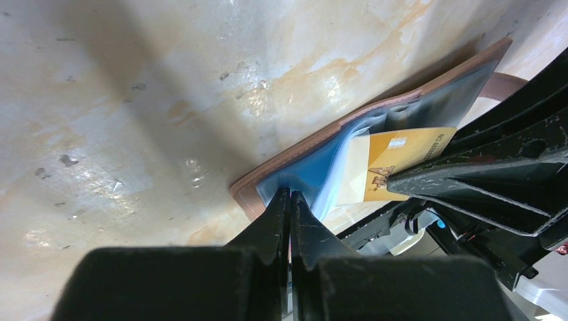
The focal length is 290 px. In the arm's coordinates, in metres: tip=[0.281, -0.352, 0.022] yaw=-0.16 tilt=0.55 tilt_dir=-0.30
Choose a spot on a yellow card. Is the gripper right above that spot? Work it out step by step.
Yellow card: at (401, 148)
Going straight down, the gripper lands at: (280, 185)
Error right in the image ~ 0.065 m
Error up in the image ~ 0.011 m
Image right, in the arm's axes = (cos(yaw), sin(yaw)) = (cos(-0.16), sin(-0.16)) = (0.987, -0.159)
Image up, in the arm's axes = (-sin(yaw), cos(yaw)) = (0.159, 0.987)
Move = error right * image right + error up * image up = 0.065 * (0.987, -0.159) + 0.011 * (0.159, 0.987) = (0.066, 0.001) m
Target = tip + move = (0.281, -0.352) + (0.066, 0.001) = (0.347, -0.351) m
Length of the move = sqrt(0.066**2 + 0.001**2) = 0.066 m
Lined up (within 0.02 m)? 0.066 >= 0.02, so no
